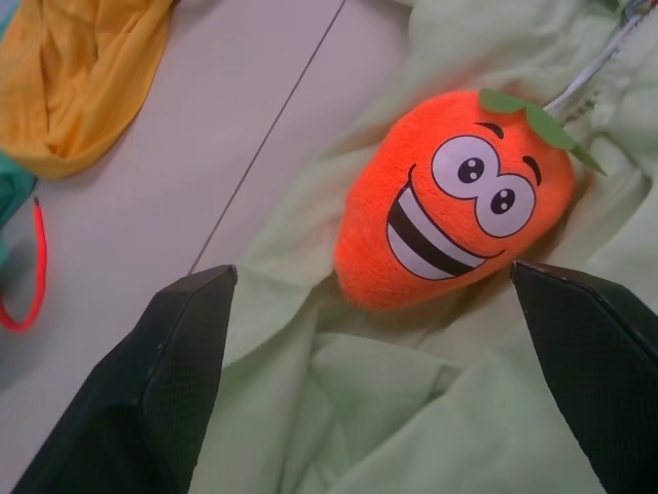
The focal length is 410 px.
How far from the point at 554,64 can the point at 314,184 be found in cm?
12.7

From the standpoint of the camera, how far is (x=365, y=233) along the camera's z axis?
0.16 m

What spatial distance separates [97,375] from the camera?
0.06 metres

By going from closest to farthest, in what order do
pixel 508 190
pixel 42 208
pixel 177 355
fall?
1. pixel 177 355
2. pixel 508 190
3. pixel 42 208

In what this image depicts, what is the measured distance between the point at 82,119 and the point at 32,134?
0.06 meters

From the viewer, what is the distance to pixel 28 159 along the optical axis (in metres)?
0.35

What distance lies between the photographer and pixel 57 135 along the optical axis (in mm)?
354

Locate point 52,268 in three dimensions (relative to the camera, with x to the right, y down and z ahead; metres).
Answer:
(-0.246, 0.018, 0.358)

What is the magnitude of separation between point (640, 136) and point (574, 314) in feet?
0.33

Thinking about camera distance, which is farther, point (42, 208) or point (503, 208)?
point (42, 208)

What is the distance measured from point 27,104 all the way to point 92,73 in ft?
0.25

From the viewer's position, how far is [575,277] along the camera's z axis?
0.272 feet

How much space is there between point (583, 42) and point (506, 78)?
3.5cm

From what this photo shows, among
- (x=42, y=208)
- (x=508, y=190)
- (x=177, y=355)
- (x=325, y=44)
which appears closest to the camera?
(x=177, y=355)

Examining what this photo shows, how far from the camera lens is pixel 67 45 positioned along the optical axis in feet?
1.21

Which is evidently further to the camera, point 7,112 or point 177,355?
point 7,112

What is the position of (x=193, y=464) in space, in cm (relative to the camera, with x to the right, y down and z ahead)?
(-2.4, 3.9, 7.2)

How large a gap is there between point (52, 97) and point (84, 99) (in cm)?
4.9

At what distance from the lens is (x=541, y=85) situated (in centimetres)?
16.0

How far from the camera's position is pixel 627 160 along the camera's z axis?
0.484 feet

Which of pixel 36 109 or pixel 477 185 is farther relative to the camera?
pixel 36 109

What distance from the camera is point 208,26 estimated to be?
1.128 feet

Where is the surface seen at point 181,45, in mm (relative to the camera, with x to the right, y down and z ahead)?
(-130, -178, 353)
